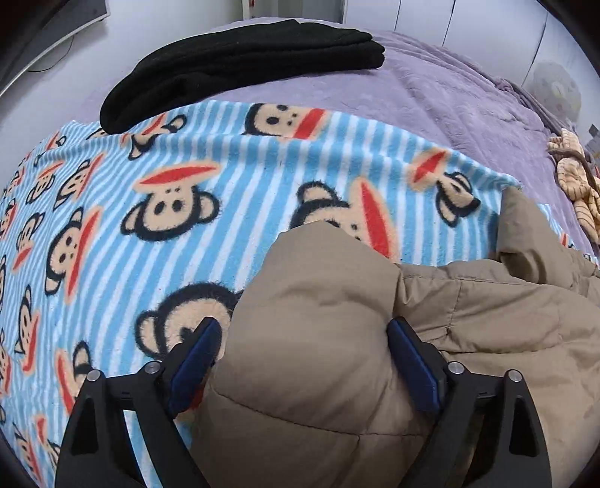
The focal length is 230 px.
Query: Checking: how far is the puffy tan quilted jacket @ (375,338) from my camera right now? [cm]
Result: It's about 9.9 centimeters away.
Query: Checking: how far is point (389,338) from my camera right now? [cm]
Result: It's about 10.5 centimeters away.
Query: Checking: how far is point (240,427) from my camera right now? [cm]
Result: It's about 7.5 centimeters away.
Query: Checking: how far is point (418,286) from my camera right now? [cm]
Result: It's about 11.7 centimeters away.
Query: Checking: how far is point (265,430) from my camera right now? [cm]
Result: It's about 7.5 centimeters away.
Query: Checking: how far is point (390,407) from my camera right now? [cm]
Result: It's about 8.2 centimeters away.
